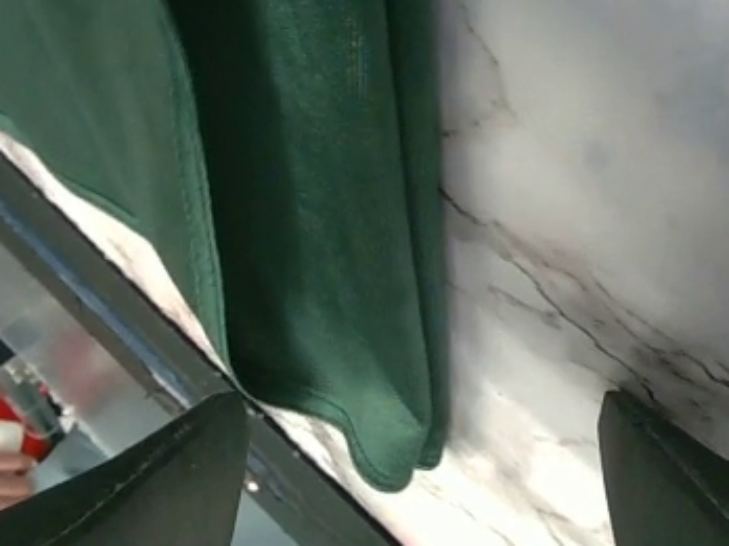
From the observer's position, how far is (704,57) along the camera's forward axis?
0.090 metres

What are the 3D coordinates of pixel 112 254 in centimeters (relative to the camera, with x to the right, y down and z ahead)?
(-10.0, -0.7, 34.2)

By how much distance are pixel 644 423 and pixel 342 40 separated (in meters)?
0.072

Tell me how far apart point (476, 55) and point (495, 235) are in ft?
0.115

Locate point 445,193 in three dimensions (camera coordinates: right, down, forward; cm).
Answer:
(1.4, -1.4, 14.4)

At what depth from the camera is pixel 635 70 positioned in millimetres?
98

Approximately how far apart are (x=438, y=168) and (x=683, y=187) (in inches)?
1.85

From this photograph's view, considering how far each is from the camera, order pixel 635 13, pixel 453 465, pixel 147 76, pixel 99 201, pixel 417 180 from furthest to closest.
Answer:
pixel 99 201
pixel 453 465
pixel 147 76
pixel 417 180
pixel 635 13

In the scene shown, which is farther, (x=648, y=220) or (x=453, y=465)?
(x=453, y=465)

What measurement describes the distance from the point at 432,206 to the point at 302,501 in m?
0.270

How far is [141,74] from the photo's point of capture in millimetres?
187

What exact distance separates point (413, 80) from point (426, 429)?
0.318 ft

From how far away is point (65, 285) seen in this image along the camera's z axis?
0.435 meters

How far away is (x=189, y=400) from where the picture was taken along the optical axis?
0.414m

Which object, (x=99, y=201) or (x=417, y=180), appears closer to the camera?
(x=417, y=180)

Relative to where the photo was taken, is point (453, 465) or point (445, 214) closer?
point (445, 214)

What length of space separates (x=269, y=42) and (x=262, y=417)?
0.234 metres

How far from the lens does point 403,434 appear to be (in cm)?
20.0

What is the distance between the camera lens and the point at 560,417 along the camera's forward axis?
0.163 m

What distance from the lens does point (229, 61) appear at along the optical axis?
0.148 metres

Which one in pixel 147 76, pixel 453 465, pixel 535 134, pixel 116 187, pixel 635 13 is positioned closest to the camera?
pixel 635 13

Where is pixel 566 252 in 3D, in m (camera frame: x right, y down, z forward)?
(0.032, -0.003, 0.129)

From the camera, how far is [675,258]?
0.112 m
